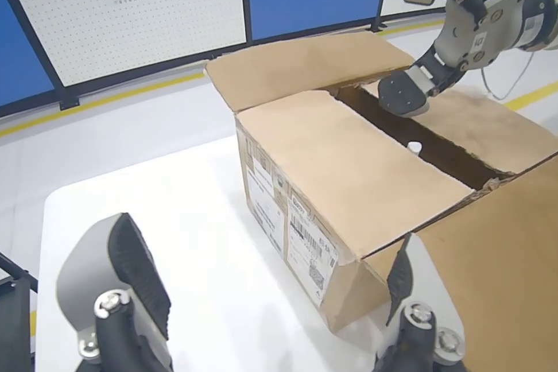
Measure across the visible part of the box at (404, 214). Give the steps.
Actual size: about 32.5 cm
Edge pixels: (345, 325), (469, 93)
Apparent size = sqrt((469 - 345)^2 + (325 - 93)^2) = 263 px
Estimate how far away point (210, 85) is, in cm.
204.7
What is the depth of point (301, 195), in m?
0.239
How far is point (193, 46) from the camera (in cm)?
213.5
